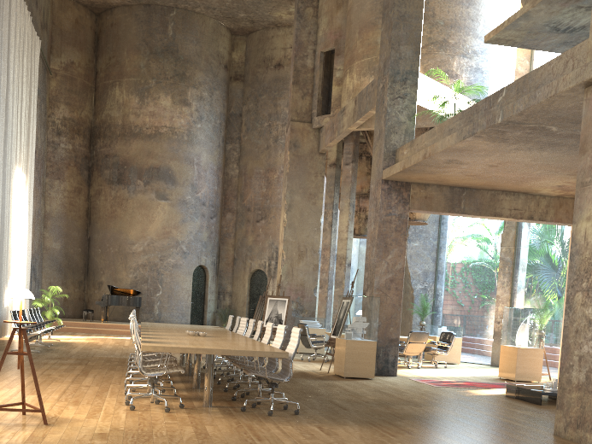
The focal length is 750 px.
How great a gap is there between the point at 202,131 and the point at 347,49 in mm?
9565

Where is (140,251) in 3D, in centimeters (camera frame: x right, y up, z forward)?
(-560, -105, 2722)

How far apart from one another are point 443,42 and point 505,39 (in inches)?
184

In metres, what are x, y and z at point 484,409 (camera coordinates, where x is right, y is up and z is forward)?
(2.65, -2.60, 10.28)

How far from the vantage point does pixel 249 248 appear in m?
29.0

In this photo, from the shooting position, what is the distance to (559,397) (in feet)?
27.2

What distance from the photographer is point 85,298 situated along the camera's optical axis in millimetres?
28352

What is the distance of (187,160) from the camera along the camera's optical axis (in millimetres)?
28032

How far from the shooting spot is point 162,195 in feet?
90.4

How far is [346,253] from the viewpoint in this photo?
21092mm

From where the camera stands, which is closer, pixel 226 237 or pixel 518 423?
pixel 518 423

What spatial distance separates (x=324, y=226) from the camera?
2314 cm

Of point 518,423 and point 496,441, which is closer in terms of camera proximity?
point 496,441

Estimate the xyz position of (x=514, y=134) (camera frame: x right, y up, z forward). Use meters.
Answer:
(3.04, 1.19, 10.93)

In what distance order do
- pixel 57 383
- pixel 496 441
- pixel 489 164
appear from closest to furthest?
1. pixel 496 441
2. pixel 57 383
3. pixel 489 164

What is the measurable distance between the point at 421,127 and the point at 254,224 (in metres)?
11.2

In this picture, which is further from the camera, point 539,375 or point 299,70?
point 299,70

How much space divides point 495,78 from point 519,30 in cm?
577

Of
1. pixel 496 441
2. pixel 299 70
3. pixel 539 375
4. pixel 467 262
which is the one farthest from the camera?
pixel 467 262

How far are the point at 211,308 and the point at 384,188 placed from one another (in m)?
15.0

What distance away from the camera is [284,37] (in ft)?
96.4

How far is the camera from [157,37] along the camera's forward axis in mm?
28081

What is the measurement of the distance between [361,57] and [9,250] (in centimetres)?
994
